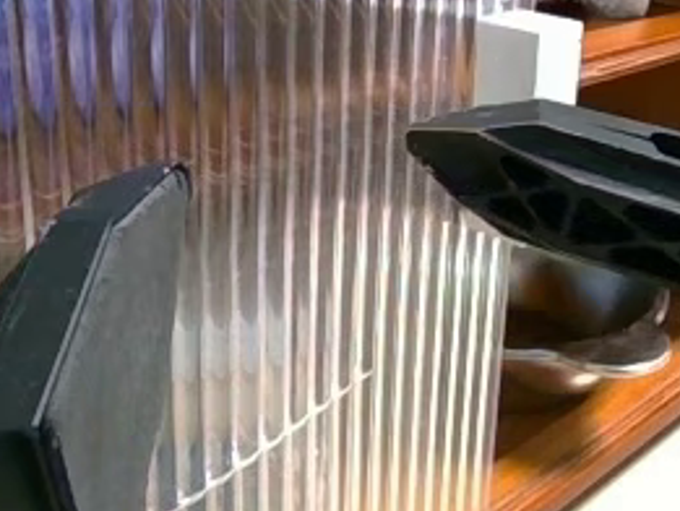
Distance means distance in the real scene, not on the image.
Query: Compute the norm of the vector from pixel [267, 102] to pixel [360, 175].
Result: around 4.4 cm
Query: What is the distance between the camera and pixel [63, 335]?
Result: around 7.8 cm
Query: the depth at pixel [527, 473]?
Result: around 36.7 cm
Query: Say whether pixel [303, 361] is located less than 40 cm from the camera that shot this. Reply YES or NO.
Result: YES
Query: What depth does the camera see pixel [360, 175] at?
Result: around 29.3 cm
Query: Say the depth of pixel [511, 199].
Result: around 18.4 cm
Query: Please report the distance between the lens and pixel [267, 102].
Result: around 25.9 cm
